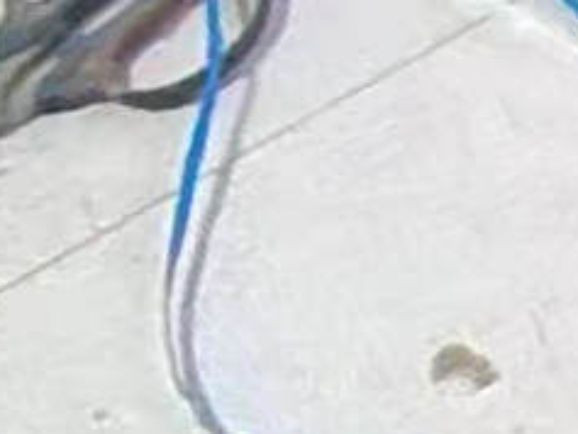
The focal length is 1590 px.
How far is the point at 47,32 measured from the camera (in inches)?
22.10

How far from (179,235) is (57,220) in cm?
4.1

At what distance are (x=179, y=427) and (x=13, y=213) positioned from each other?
96 millimetres

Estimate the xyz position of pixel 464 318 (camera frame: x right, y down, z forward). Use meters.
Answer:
(0.056, 0.032, 0.504)

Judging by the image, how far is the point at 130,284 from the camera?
51.5 centimetres

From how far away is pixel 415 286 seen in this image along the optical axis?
511mm

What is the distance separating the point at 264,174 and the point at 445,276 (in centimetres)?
7.1

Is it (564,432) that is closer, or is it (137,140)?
(564,432)

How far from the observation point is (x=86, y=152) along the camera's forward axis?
0.540 meters

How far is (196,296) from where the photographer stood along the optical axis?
0.513m

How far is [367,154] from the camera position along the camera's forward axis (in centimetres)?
53.8

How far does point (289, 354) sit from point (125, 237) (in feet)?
0.228

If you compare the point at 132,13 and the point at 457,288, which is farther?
the point at 132,13

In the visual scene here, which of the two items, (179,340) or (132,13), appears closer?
(179,340)

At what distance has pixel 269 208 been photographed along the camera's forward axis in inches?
20.77

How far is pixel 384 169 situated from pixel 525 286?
0.064 m

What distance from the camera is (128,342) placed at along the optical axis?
0.505 meters

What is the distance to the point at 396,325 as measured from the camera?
50.2 centimetres

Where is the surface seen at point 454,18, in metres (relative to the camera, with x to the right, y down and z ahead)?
(0.059, -0.070, 0.562)

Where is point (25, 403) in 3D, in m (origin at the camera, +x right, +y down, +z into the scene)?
(-0.081, 0.058, 0.494)
